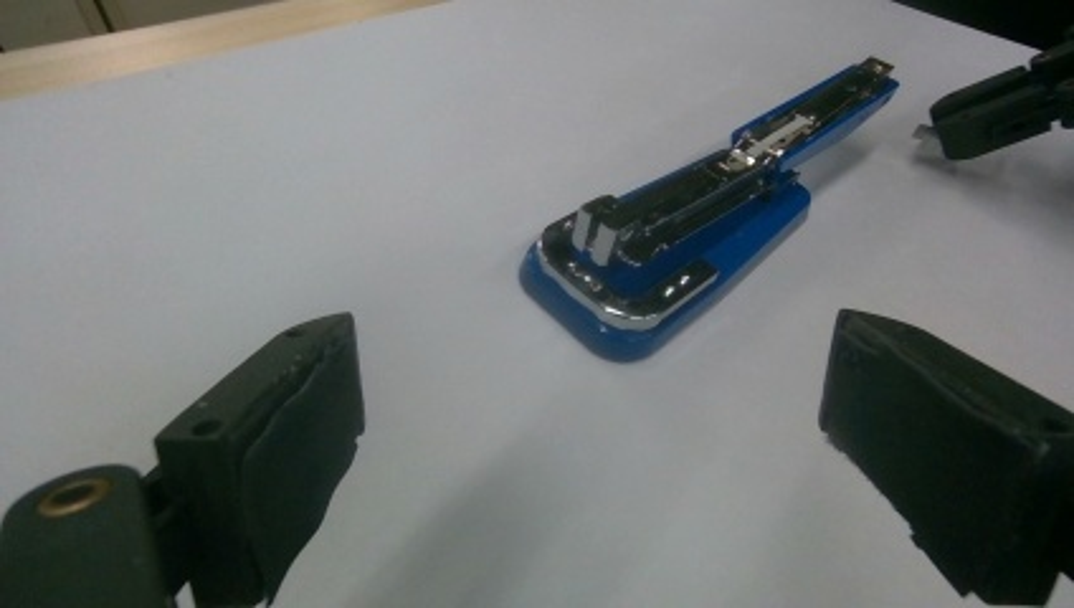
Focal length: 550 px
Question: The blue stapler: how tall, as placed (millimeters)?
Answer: 38 mm

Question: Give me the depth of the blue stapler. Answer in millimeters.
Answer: 182 mm

